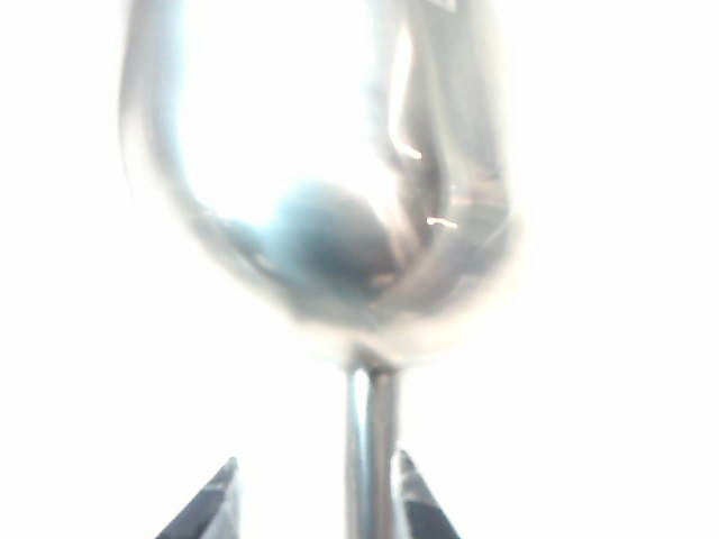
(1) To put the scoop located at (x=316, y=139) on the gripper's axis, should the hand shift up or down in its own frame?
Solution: up
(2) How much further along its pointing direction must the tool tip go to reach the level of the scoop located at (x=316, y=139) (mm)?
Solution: 132 mm
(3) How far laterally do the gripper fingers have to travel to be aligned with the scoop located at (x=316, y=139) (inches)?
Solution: 0.5 in to the left
